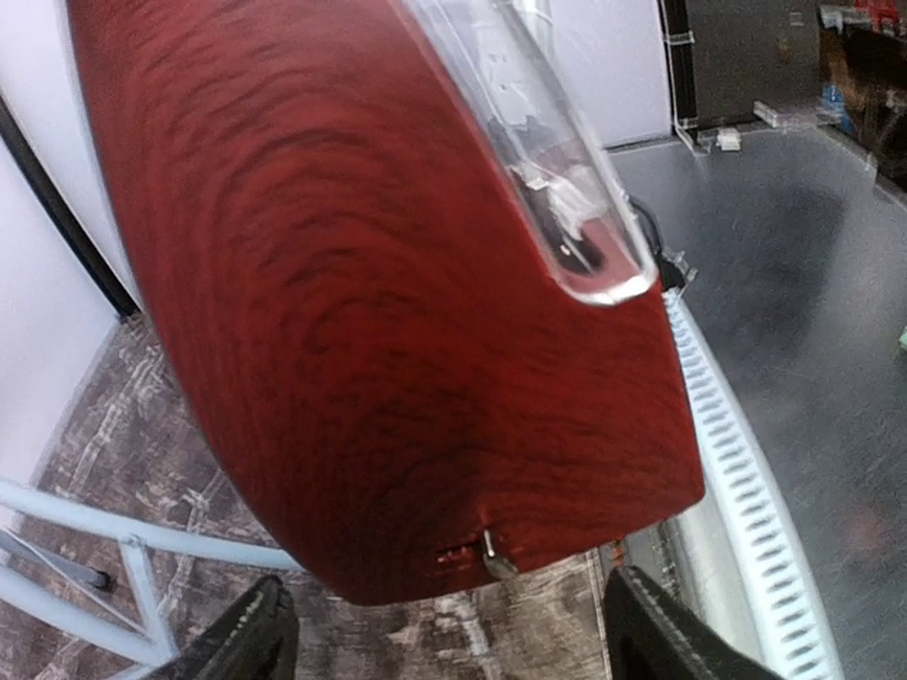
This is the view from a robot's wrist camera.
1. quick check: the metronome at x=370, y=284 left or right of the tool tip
left
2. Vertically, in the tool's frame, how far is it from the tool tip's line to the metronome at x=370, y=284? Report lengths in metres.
up by 0.067
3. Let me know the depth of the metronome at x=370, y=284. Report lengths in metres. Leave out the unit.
0.069
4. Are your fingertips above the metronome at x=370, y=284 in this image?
no
